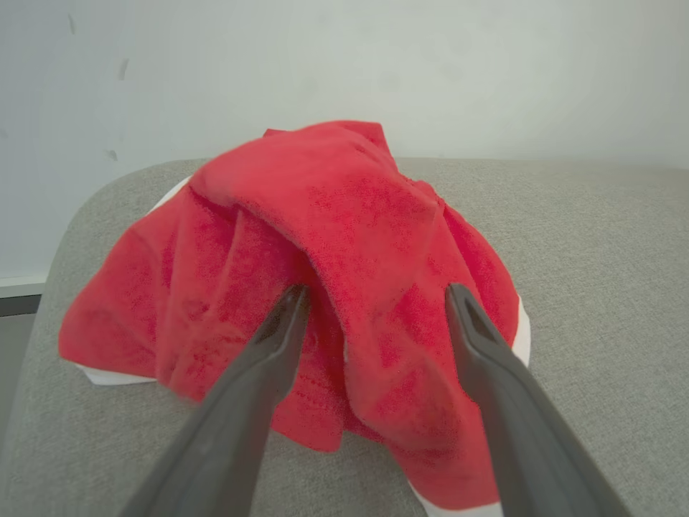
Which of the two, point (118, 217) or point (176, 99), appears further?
point (176, 99)

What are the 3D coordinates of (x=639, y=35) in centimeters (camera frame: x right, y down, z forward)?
(35.4, -27.3, 38.0)

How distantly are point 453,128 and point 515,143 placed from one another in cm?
10.4

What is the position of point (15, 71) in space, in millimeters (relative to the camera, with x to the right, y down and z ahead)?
(-293, -167, 338)

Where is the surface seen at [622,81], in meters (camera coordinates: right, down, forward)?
(0.365, -0.236, 0.420)

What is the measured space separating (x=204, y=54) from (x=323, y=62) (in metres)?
0.111

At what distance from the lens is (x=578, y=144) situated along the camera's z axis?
1.580 feet

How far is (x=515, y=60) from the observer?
1.276 feet

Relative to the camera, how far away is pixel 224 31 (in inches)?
13.42

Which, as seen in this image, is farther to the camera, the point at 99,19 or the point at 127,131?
the point at 127,131

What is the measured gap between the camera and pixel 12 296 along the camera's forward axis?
1.663 feet

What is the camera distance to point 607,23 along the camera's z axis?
14.51 inches

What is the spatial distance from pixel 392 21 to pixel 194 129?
23.3cm

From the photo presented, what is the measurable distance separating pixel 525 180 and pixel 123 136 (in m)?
0.405

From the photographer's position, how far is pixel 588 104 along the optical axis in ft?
1.436

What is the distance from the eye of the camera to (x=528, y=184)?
296 millimetres

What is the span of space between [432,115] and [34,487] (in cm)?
45.5

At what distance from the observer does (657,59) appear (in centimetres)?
40.2

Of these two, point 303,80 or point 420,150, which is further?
point 420,150

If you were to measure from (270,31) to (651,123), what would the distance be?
54.3 cm

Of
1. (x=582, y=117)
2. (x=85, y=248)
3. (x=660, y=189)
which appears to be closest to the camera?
(x=85, y=248)

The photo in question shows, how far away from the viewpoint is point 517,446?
5.7 centimetres

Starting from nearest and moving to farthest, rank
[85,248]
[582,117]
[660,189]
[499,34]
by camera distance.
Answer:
[85,248]
[660,189]
[499,34]
[582,117]
